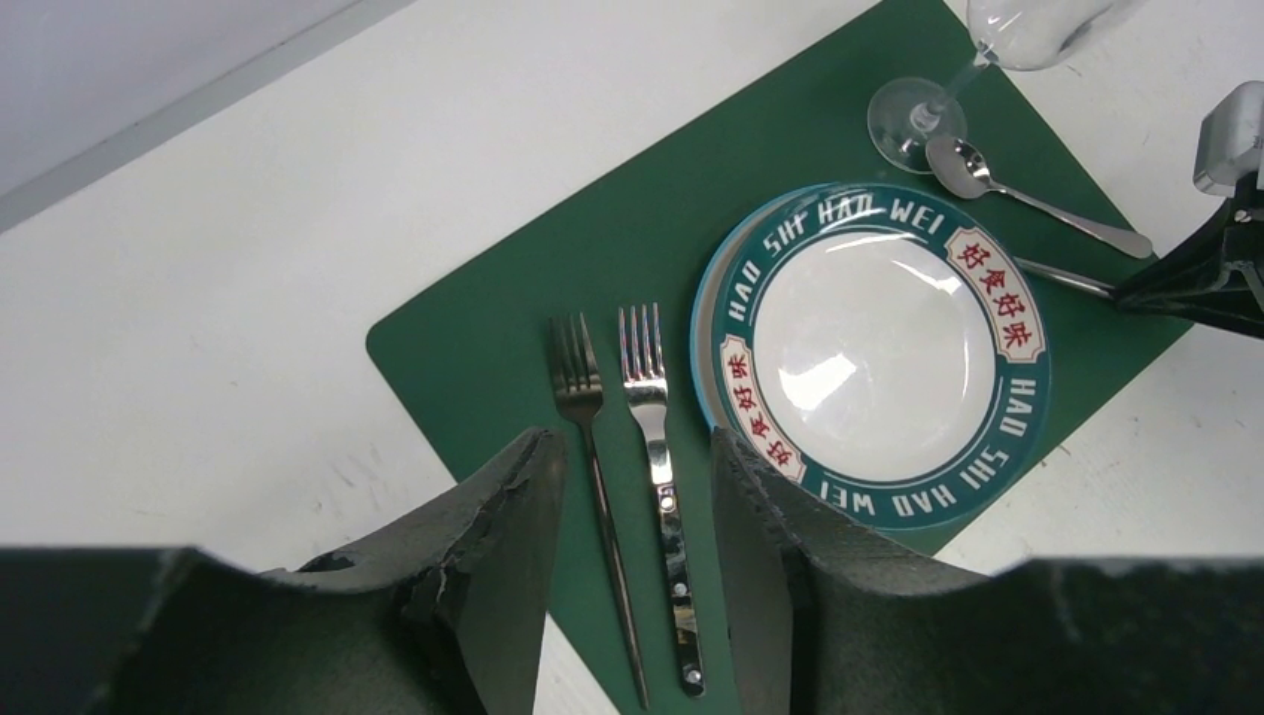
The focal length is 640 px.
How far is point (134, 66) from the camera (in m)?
0.34
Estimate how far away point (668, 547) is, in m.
0.35
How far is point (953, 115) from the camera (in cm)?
40.9
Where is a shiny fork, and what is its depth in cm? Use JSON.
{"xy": [638, 338], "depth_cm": 37.4}
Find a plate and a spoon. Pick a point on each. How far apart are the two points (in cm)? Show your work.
Plate: at (871, 349), depth ≈ 37.4 cm
Spoon: at (959, 167), depth ≈ 40.2 cm
Offset in the image plane ≈ 14.2 cm
Depth offset = 40.2 − 37.4 = 2.8 cm
Distance = √(offset in the image plane² + depth offset²) = √(14.2² + 2.8²) = 14.5 cm
